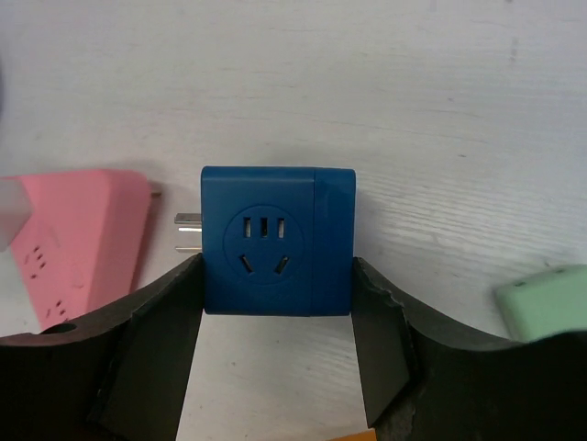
In the wrist camera image, does the blue plug adapter need to be moved right or left to be at the pink power strip?
a) left
b) right
=> a)
width of the blue plug adapter more than 3 centimeters?
a) No
b) Yes
=> b)
When the pink power strip is the comparison point, does the blue plug adapter sit farther from the camera or closer to it?
a) closer
b) farther
=> a)
